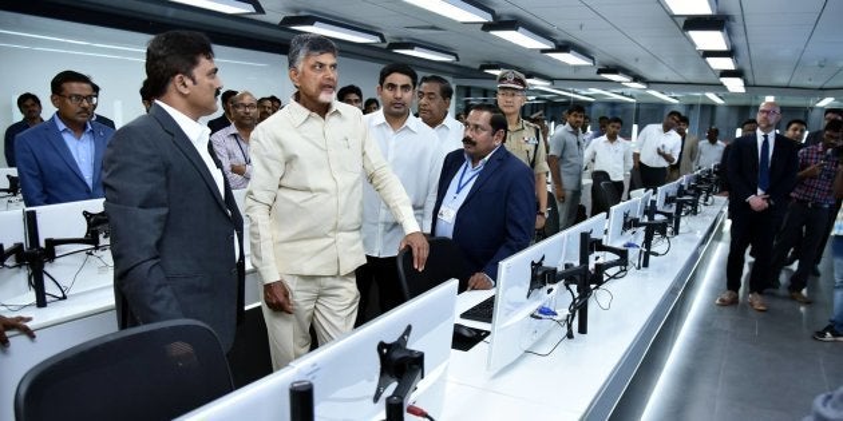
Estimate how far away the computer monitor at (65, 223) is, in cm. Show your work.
Edge pixels: (26, 209), (103, 199)
Actual size ~ 30.7 cm
Size in pixels = sqrt((103 - 26)**2 + (209 - 199)**2) = 78 px
Focal length ~ 550 px
Distance = focal length * actual size / size in pixels = 550 * 30.7 / 78 = 216.5 cm
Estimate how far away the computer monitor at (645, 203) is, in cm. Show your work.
Edge pixels: (648, 189), (644, 218)
Actual size ~ 16.5 cm
Size in pixels = sqrt((648 - 644)**2 + (218 - 189)**2) = 29 px
Distance = focal length * actual size / size in pixels = 550 * 16.5 / 29 = 312.9 cm
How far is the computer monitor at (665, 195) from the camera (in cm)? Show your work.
Edge pixels: (670, 182), (662, 210)
Actual size ~ 20.5 cm
Size in pixels = sqrt((670 - 662)**2 + (210 - 182)**2) = 29 px
Distance = focal length * actual size / size in pixels = 550 * 20.5 / 29 = 388.8 cm
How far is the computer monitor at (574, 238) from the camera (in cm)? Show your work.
Edge pixels: (605, 213), (564, 263)
Actual size ~ 22.8 cm
Size in pixels = sqrt((605 - 564)**2 + (263 - 213)**2) = 65 px
Distance = focal length * actual size / size in pixels = 550 * 22.8 / 65 = 192.9 cm
